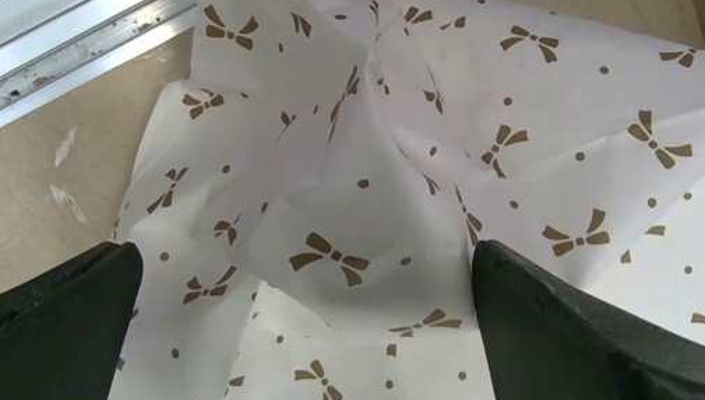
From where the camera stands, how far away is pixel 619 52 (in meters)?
0.17

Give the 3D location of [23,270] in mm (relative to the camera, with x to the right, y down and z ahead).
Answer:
(-118, 25, 213)

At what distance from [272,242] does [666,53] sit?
12.3 cm

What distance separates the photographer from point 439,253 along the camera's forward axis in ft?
0.42

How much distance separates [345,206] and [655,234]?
0.327ft

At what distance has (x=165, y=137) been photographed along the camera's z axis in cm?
19.6

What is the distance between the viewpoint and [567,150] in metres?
0.17

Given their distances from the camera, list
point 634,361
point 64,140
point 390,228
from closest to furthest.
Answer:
point 634,361 < point 390,228 < point 64,140

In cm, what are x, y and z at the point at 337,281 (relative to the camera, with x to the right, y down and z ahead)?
(-0.4, 1.7, 13.2)

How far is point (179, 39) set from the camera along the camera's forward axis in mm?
205

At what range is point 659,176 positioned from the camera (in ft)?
0.55

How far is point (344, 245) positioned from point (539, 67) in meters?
0.08

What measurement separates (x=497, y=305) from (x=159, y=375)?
3.70 inches

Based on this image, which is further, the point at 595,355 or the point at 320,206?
the point at 320,206

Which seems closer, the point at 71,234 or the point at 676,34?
the point at 71,234

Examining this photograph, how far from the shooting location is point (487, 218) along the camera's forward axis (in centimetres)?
16.6

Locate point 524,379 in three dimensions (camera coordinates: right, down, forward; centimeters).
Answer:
(3.1, 3.3, 11.4)

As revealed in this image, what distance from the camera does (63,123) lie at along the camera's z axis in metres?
0.20

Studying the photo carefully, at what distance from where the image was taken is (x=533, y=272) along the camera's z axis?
11.8cm

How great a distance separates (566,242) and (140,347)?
0.397ft

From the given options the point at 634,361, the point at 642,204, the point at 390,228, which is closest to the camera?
the point at 634,361

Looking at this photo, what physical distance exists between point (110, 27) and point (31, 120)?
0.05 meters

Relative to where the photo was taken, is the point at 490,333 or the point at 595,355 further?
the point at 490,333
